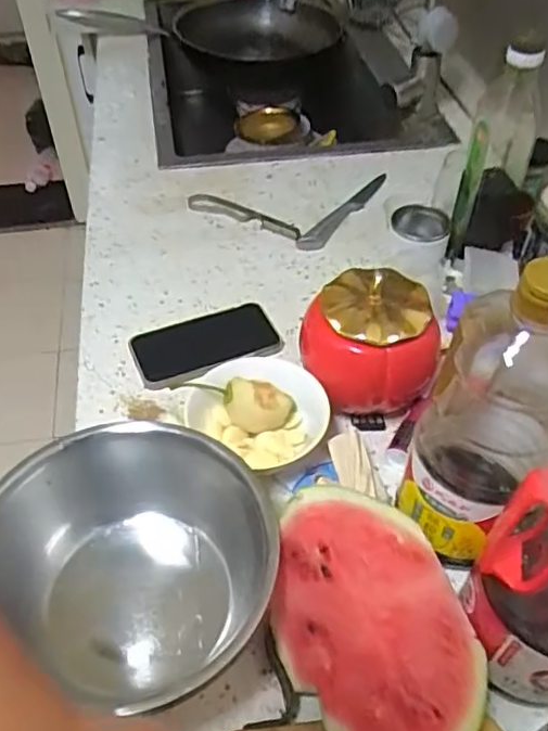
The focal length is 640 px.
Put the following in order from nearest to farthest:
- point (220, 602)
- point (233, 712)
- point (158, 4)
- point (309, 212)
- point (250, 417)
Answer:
point (233, 712) → point (220, 602) → point (250, 417) → point (309, 212) → point (158, 4)

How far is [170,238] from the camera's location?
82.1 centimetres

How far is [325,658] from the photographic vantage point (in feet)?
1.339

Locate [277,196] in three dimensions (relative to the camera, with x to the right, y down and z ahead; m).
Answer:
(0.004, -0.228, 0.884)

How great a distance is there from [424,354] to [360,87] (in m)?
0.899

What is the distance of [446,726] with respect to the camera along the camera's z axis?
14.18 inches

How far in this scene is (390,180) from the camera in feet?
2.940

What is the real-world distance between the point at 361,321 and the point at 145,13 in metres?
1.054

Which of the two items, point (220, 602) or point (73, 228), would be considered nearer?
point (220, 602)

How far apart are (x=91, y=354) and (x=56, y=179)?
5.504 feet

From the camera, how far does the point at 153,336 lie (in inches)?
26.99

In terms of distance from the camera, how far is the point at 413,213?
775mm

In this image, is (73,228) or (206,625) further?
(73,228)

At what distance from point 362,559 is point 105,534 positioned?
0.761 ft

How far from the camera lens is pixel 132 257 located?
79.5 centimetres

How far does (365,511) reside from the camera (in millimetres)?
443

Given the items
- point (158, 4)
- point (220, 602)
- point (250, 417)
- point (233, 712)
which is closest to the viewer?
point (233, 712)

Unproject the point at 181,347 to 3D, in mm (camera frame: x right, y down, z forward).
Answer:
(-98, -19, 683)

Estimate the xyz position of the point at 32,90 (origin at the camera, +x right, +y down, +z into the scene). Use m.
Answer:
(-0.784, -0.889, 2.126)

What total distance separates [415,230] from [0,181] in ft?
6.356

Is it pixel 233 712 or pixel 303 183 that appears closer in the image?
pixel 233 712

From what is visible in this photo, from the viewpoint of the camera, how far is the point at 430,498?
46.2cm

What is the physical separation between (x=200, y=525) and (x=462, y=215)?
49.0 centimetres
